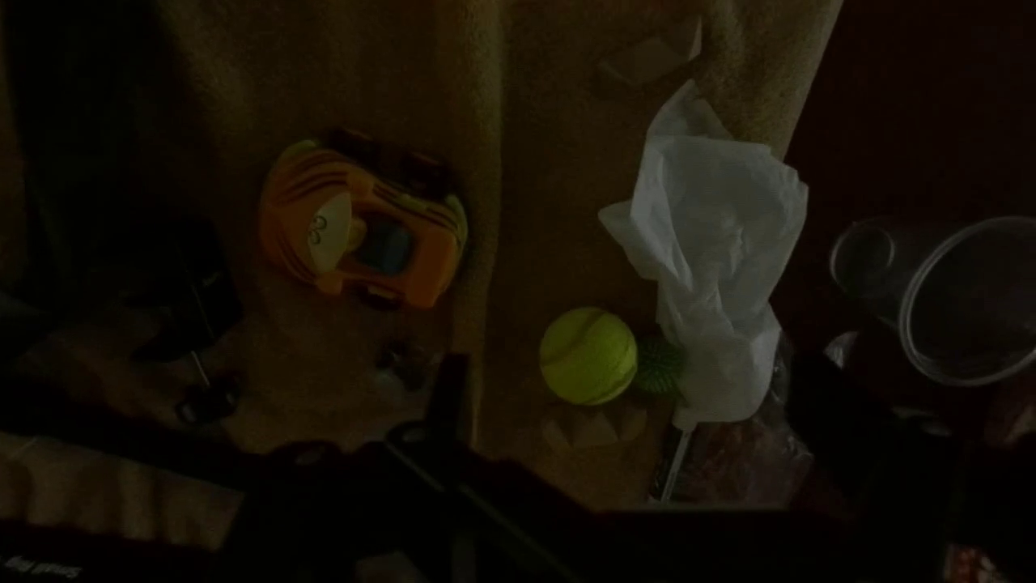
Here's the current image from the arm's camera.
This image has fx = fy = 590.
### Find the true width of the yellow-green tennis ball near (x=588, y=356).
6.1 cm

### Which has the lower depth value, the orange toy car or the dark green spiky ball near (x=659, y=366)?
the orange toy car

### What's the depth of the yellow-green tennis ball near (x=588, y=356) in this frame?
35.6 cm

